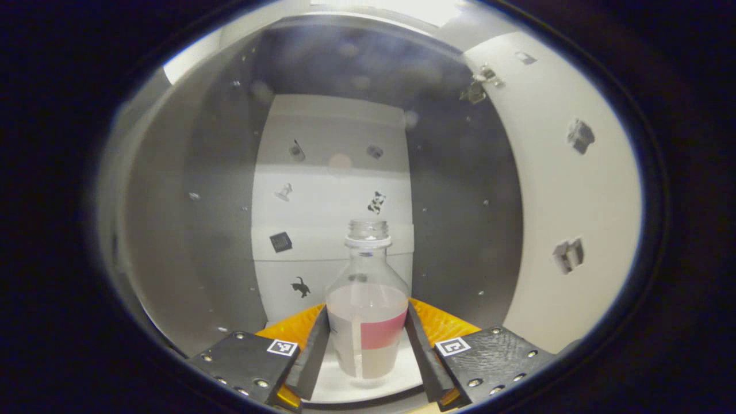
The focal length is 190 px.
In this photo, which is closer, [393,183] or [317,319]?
[317,319]

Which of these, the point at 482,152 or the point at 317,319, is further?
the point at 482,152

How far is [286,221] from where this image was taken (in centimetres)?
36.1

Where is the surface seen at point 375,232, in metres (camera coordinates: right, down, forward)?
(0.005, 0.014, 0.102)

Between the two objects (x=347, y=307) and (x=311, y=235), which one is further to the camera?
(x=311, y=235)

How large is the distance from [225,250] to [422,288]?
42.9cm

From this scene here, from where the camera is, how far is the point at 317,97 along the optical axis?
40.8cm

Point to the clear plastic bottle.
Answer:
(366, 310)

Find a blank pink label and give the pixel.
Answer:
(382, 333)

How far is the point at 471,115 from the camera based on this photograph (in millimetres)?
249

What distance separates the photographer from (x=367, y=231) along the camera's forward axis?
10.2 centimetres

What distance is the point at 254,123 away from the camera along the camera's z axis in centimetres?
28.7

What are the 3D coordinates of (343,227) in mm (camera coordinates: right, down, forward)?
(-51, 44, 399)

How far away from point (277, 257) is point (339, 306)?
30.6 cm

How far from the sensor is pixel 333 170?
0.406 meters

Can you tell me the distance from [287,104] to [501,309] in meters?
0.677

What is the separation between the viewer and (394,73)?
0.980 feet

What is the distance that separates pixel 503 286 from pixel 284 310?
0.442 m

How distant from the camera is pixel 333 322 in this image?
10.1cm
